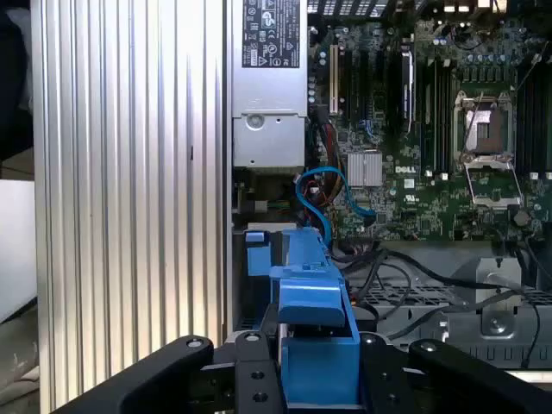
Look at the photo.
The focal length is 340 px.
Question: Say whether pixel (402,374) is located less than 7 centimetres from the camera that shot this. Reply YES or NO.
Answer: NO

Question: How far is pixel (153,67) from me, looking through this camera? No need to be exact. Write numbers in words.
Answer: forty-six centimetres

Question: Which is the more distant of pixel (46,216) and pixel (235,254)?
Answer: pixel (46,216)

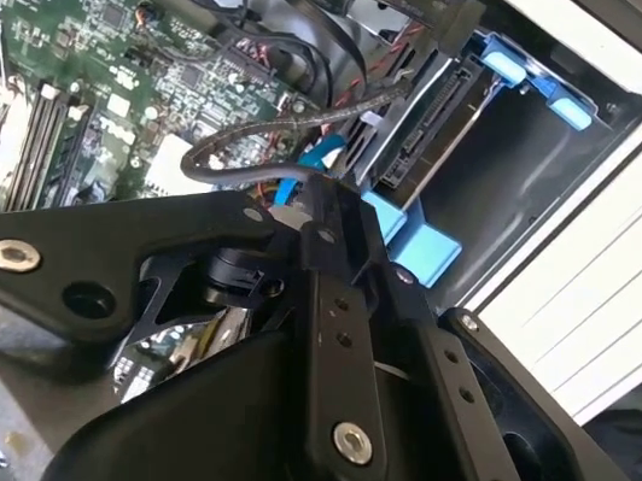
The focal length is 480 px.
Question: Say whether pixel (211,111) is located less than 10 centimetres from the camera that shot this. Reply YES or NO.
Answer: NO

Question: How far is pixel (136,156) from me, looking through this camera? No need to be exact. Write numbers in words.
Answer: thirty-five centimetres

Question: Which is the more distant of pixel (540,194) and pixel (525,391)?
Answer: pixel (540,194)

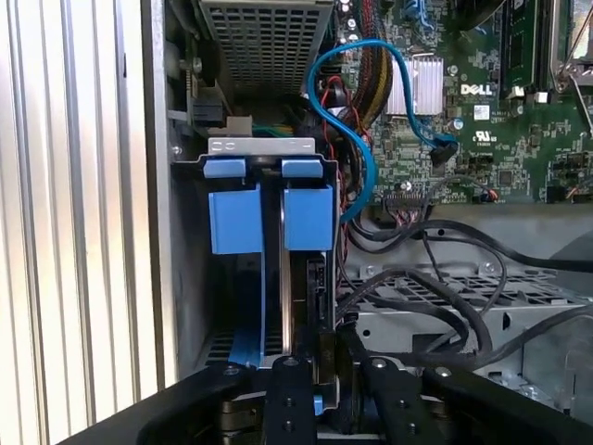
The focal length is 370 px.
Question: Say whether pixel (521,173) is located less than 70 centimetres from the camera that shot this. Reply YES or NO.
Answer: YES

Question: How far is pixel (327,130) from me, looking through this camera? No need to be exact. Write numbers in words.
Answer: twenty-two centimetres

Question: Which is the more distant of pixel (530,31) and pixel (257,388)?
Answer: pixel (530,31)

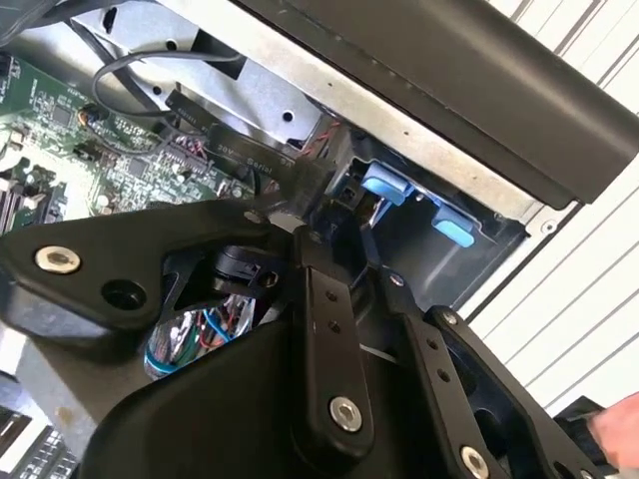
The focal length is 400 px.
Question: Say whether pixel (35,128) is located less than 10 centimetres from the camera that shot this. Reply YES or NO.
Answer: NO

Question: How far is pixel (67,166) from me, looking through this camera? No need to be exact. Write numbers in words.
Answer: twenty-nine centimetres

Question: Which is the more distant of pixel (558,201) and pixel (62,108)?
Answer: pixel (62,108)

